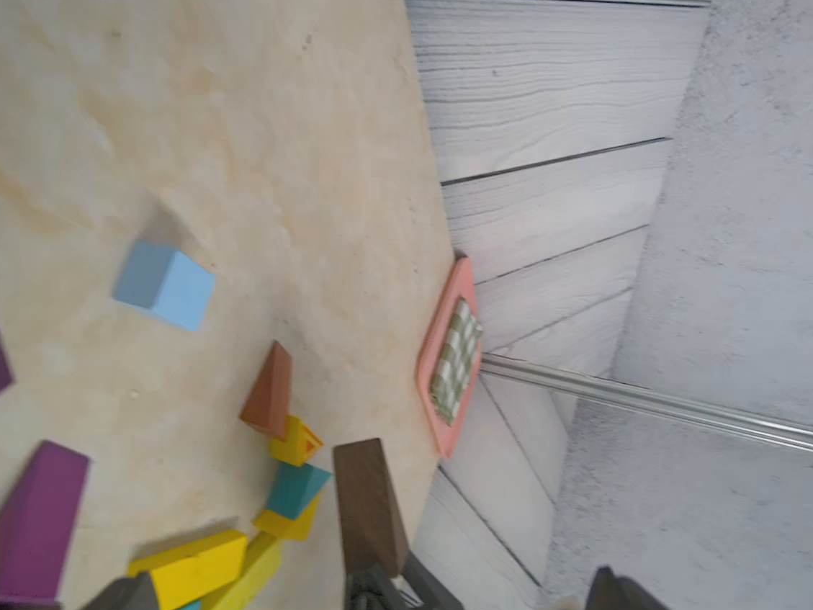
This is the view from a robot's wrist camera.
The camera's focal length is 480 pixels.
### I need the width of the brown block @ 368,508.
2.9 centimetres.

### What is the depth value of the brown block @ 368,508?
23.4 centimetres.

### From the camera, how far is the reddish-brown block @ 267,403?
33.8 centimetres.

